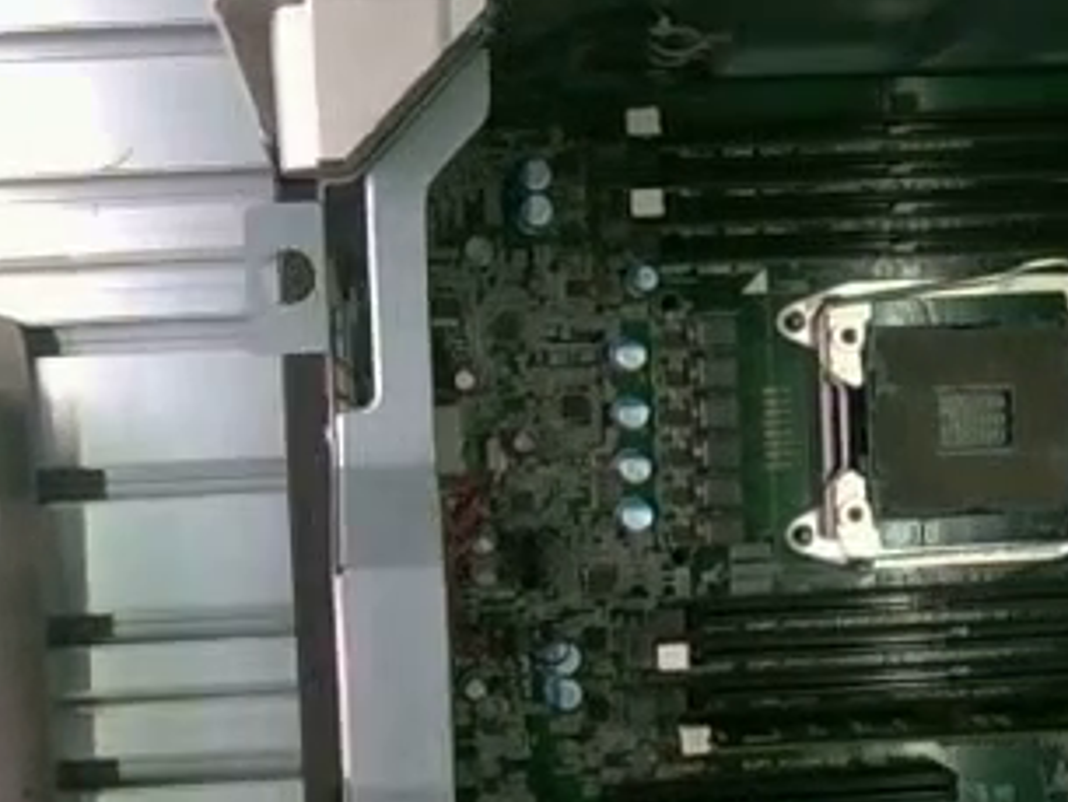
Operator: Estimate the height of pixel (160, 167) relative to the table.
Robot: 0 millimetres.
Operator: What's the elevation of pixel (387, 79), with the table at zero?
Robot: 164 millimetres.
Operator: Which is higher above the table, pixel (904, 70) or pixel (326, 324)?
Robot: Pixel (326, 324).
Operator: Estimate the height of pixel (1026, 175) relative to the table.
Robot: 17 millimetres.
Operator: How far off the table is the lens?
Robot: 376 millimetres.
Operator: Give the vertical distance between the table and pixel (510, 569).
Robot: 19 millimetres.
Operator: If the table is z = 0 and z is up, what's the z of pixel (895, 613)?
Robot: 16 millimetres.
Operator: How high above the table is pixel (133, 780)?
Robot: 0 millimetres.
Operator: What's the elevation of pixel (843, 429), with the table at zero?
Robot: 18 millimetres.
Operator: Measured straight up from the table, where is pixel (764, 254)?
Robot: 16 millimetres.
